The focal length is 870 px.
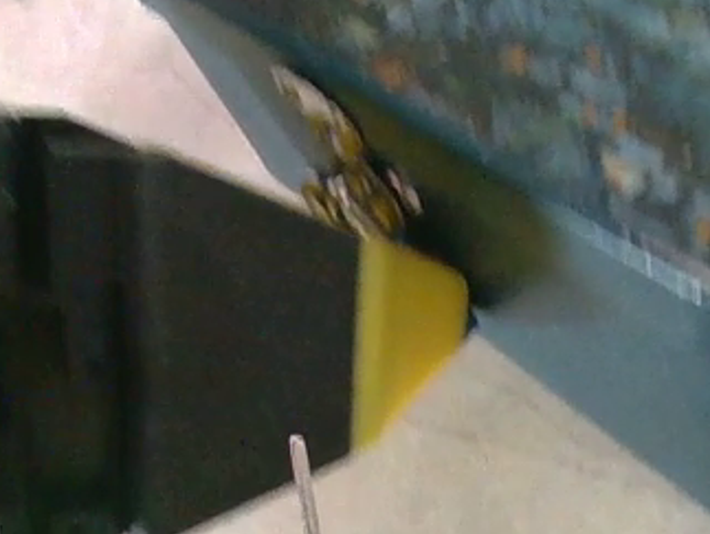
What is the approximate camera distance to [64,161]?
114 millimetres

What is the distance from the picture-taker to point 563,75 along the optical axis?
118 mm

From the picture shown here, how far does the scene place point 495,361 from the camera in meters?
0.222

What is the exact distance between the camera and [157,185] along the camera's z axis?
0.373ft

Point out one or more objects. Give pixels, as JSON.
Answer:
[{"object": "key", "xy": [311, 526]}]

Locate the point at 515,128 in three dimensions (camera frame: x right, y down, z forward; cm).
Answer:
(2.1, -1.8, 11.5)

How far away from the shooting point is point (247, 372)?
4.84 inches

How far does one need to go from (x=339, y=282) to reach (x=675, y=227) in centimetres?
4.8

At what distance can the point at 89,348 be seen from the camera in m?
0.119

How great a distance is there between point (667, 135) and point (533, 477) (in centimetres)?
11.8

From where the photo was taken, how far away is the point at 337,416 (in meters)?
0.131

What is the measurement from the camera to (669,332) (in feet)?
0.350

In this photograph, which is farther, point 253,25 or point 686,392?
point 253,25

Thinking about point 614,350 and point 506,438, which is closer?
point 614,350

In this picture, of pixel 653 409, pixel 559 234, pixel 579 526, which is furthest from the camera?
pixel 579 526

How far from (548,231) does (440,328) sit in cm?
4.5

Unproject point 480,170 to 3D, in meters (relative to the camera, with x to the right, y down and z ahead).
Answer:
(0.017, -0.013, 0.117)

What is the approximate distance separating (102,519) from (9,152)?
0.054m
